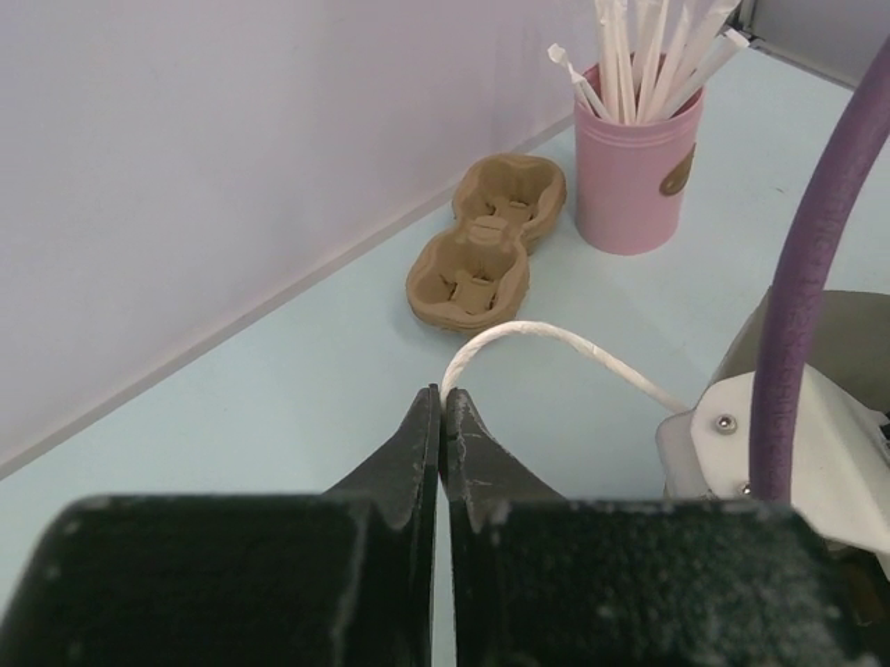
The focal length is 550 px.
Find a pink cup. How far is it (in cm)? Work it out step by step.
Position in the image: (632, 167)
Edge pixels: (577, 174), (689, 173)
Size in pixels = √((689 - 577)² + (174 - 173)²) = 112 px
Physical size ≈ 9.9 cm
Distance = focal length × physical size / size in pixels = 550 × 9.9 / 112 = 48.6 cm
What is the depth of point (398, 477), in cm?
8.6
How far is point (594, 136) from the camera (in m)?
0.46
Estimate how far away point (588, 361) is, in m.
0.50
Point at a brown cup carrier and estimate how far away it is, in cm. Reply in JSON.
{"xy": [467, 278], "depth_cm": 54.8}
